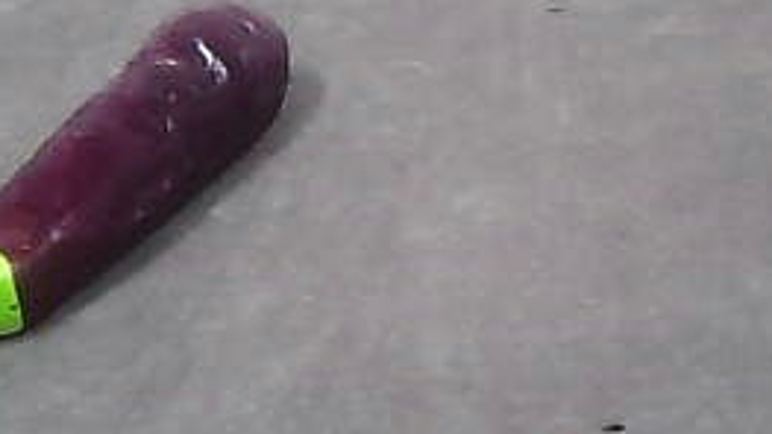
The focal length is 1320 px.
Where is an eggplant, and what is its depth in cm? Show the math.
Location: (192, 101)
Endpoints: (42, 143), (138, 242)
Size in pixels = sqrt((138 - 42)^2 + (242 - 143)^2) = 138 px
Real size ≈ 3.7 cm
Distance = focal length * real size / size in pixels = 1320 * 3.7 / 138 = 35.4 cm
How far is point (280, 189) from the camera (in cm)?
40.7
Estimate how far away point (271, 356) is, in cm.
33.8
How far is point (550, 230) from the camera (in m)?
0.383
